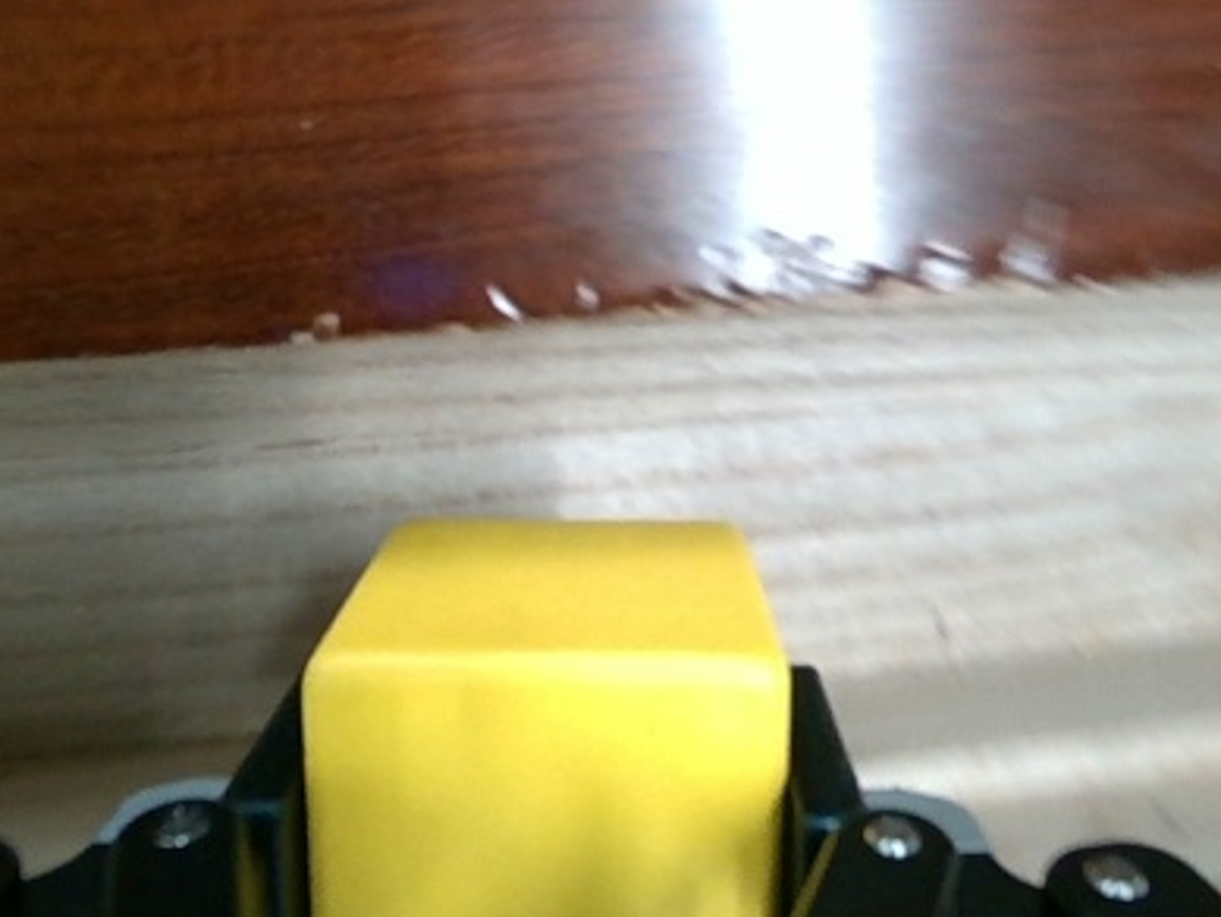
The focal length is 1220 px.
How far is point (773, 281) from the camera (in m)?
0.151
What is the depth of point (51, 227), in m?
0.139
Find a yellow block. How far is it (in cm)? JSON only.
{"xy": [547, 770], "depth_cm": 12.8}
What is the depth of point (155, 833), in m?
0.114
